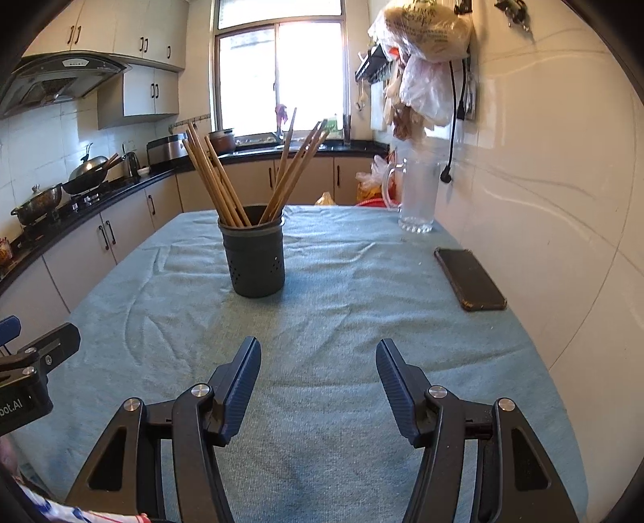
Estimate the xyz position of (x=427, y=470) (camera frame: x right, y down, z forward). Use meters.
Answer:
(0.027, 0.048, 0.043)

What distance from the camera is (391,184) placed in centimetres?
123.9

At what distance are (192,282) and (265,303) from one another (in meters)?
0.13

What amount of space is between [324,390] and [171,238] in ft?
1.56

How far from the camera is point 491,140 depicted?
402 mm

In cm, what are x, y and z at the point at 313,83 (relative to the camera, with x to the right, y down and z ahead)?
(-3.4, -159.6, 156.2)

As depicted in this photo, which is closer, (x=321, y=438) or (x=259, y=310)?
(x=321, y=438)

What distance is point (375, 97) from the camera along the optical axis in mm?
1331

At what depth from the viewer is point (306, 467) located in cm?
14.3

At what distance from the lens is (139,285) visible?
334mm

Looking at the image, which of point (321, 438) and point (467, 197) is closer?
point (321, 438)

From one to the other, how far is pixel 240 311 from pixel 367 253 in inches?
9.08

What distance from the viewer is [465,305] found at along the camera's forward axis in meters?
0.28

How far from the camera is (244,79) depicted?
1534mm

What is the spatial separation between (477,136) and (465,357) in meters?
0.56

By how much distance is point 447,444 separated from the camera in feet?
0.16

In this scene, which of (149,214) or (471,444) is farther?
(149,214)
